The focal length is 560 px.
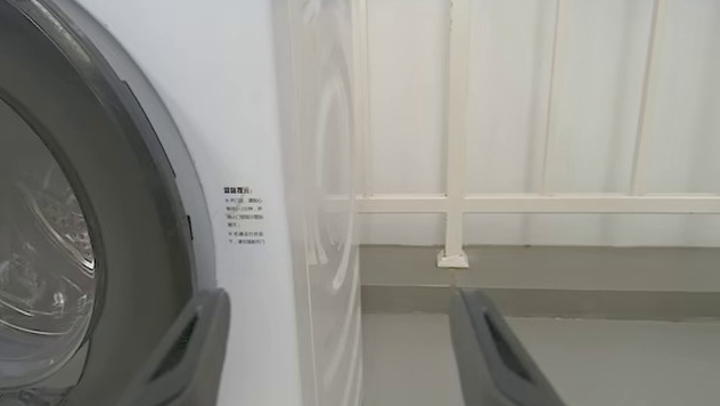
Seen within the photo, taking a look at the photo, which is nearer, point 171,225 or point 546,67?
point 171,225

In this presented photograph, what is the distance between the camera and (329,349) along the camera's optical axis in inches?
23.52

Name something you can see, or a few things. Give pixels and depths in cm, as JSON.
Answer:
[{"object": "low raised kerb", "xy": [676, 285], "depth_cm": 124.3}, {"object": "white railing", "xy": [459, 32], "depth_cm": 111.7}]

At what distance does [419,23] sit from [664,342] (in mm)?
812

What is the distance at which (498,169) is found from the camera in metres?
1.350

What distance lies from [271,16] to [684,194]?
3.794 ft

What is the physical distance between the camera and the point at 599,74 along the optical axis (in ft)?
4.140

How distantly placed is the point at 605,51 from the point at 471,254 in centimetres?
53.6

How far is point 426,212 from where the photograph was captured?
1.341m

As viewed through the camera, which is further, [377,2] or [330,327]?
[377,2]

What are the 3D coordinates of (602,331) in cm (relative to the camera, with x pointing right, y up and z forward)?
(48.2, -25.8, 115.5)

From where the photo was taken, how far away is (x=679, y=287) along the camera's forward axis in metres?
1.231

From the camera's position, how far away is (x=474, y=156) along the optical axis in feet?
4.408

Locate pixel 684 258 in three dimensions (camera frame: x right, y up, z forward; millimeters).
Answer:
(753, -130, 1355)

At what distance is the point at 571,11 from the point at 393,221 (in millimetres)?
597

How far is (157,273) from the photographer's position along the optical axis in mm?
397

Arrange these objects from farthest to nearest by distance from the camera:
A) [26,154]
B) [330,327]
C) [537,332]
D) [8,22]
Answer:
1. [537,332]
2. [330,327]
3. [26,154]
4. [8,22]

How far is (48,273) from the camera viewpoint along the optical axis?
19.40 inches
